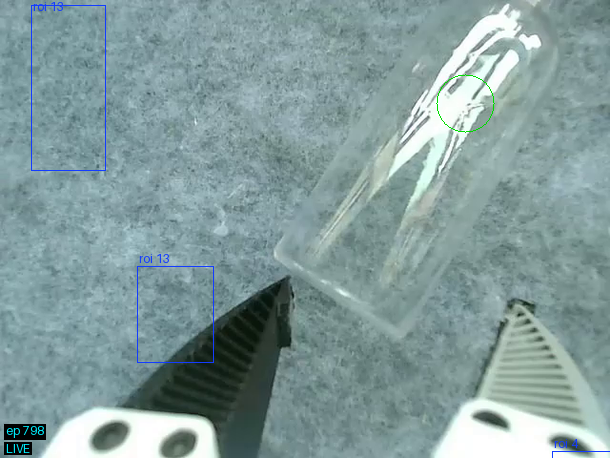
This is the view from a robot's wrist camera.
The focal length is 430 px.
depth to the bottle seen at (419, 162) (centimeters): 14.0
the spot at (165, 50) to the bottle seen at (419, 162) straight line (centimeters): 9.6
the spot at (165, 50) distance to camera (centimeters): 15.2
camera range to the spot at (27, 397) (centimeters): 13.8
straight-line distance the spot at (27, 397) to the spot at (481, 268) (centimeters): 15.1
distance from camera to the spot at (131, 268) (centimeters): 14.1
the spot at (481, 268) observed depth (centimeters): 13.5
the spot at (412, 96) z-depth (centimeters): 14.3
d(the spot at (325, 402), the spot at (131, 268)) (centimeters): 7.6
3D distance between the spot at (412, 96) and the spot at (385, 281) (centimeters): 6.2
